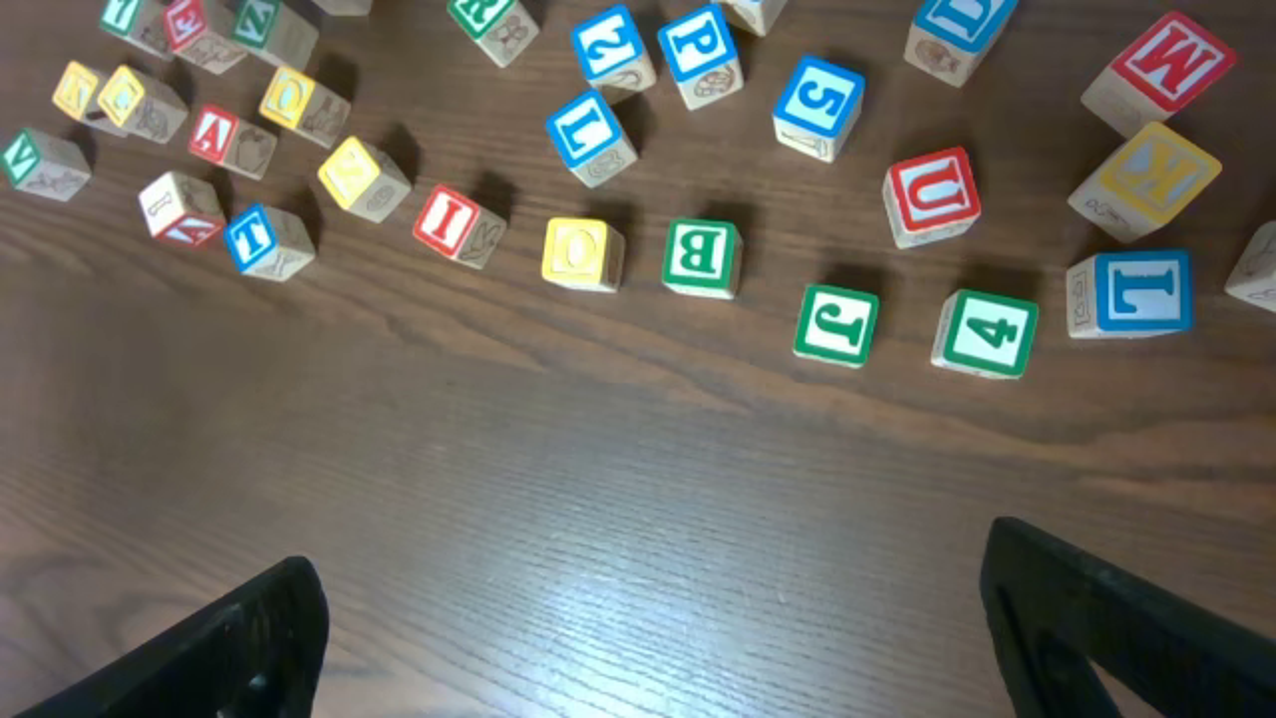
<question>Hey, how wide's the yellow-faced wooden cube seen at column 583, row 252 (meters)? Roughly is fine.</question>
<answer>approx. 0.04 m</answer>
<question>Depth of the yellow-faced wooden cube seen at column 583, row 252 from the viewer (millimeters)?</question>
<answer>approx. 303 mm</answer>
